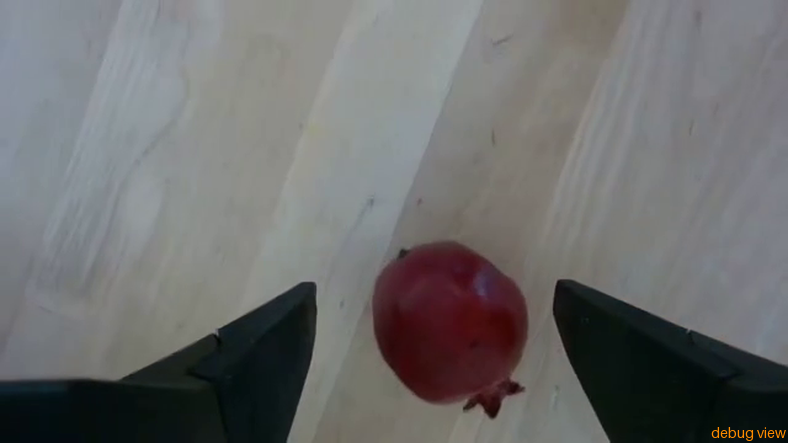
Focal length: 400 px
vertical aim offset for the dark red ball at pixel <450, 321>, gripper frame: Down: 0.4 centimetres.
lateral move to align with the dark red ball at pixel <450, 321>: Right: 0.4 centimetres.
